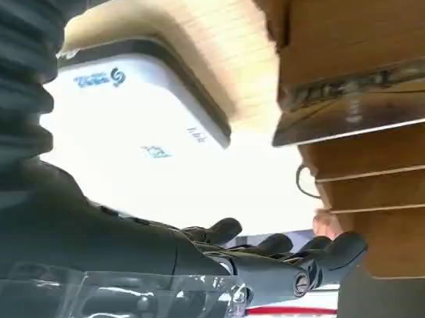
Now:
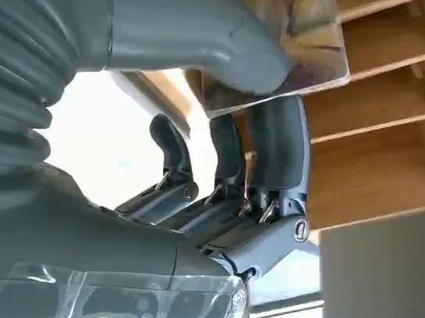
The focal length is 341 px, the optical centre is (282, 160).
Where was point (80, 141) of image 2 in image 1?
[119, 131]
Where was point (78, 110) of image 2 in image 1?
[124, 106]
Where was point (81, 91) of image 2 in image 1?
[132, 91]
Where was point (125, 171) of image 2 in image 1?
[155, 161]
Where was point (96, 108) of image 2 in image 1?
[143, 107]
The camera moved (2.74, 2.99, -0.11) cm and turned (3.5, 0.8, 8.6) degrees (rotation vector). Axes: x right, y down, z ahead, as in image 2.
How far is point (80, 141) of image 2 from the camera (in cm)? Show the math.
Same point in image 1: (119, 131)
Lens distortion: small
Corrected for the turn = (119, 131) rotated by (-3.5, -0.8, -8.6) degrees = (112, 177)
Parallax in y = 177 - 141 = 36 px
Pixels from centre = 177 - 160 = 17 px
Depth = (focal length * move down - pixels from centre * move ahead) / parallax = (341 * 2.99 - 17 * (-0.11)) / 36 = (1019.59 - (-1.87)) / 36 = 1021.46 / 36 = 28.4 cm
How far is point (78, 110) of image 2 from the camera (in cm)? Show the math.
Same point in image 1: (124, 106)
Lens distortion: small
Corrected for the turn = (124, 106) rotated by (-3.5, -0.8, -8.6) degrees = (114, 151)
Parallax in y = 151 - 110 = 41 px
Pixels from centre = 151 - 160 = -9 px
Depth = (focal length * move down - pixels from centre * move ahead) / parallax = (341 * 2.99 - (-9) * (-0.11)) / 41 = (1019.59 - 0.99) / 41 = 1018.6 / 41 = 24.8 cm
